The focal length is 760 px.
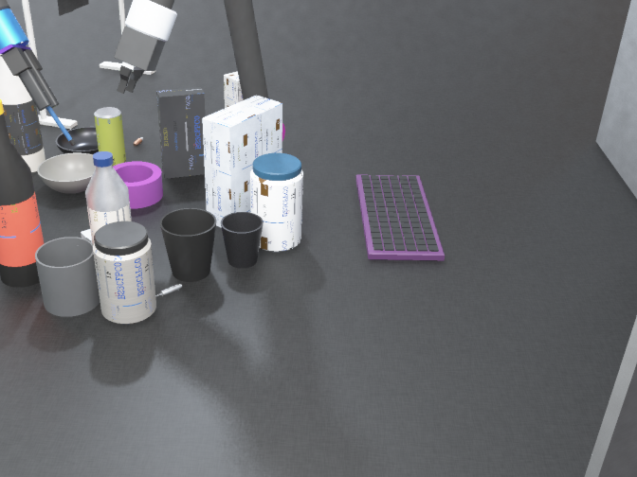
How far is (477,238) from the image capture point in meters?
1.38

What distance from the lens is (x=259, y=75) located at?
1423 millimetres

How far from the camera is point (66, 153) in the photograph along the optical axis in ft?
4.97

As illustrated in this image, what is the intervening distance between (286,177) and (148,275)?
28.7cm

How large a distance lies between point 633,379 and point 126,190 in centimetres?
78.0

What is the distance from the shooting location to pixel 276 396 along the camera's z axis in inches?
39.70

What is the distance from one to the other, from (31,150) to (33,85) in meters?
0.36

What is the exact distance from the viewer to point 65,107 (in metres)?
1.84

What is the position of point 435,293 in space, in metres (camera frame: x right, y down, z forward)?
(0.188, 0.089, 1.226)

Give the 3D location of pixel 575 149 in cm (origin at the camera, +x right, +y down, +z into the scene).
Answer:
(57.7, -20.1, 173.2)

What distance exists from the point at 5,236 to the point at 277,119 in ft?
1.67

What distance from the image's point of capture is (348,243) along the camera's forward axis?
1.35 metres

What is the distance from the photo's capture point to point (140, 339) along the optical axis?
1.10 metres

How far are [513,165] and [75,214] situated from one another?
916 millimetres

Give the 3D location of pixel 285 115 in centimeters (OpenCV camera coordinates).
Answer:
(-8.0, -29.9, 184.2)

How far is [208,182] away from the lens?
134.5 centimetres

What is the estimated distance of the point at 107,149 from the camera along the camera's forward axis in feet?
4.91

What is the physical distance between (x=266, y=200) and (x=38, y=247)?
375mm
